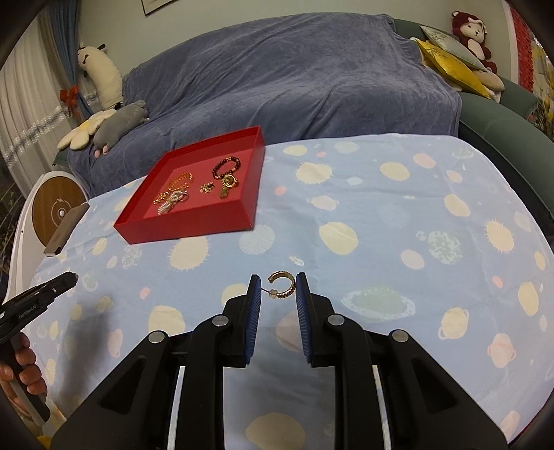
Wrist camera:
depth excess of pixel <234, 175> over pixel <358, 312> (inches): 8.0
nearer of pixel <259, 193> and pixel <252, 65>: pixel <259, 193>
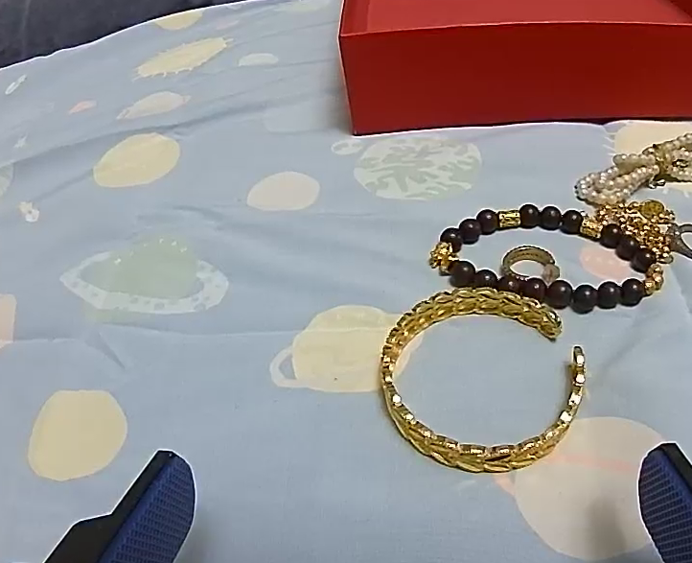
depth excess of pixel <265, 146> over pixel <427, 543> (inches): 5.6
nearer of pixel <63, 513> and pixel <164, 49>: pixel <63, 513>
